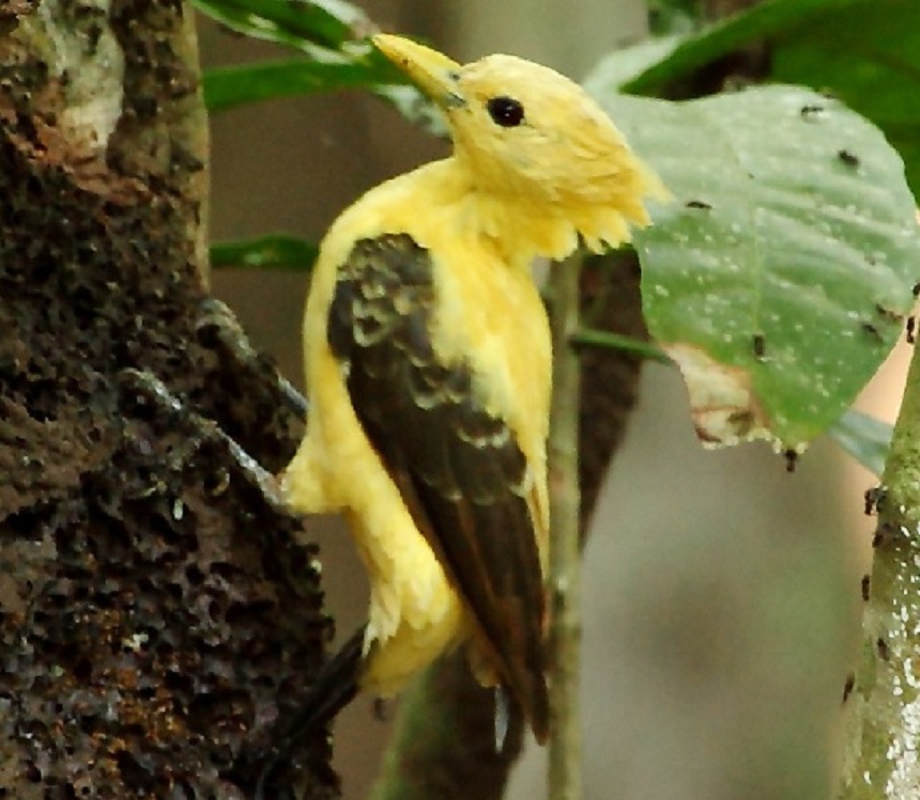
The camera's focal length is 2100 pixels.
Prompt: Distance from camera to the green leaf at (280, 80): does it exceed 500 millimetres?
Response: yes

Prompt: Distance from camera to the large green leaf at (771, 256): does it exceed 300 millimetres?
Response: yes

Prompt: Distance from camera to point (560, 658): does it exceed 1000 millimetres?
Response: no

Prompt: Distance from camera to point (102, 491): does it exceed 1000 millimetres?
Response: no

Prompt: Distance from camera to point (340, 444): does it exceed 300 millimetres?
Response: yes

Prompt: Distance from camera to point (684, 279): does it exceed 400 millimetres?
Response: yes

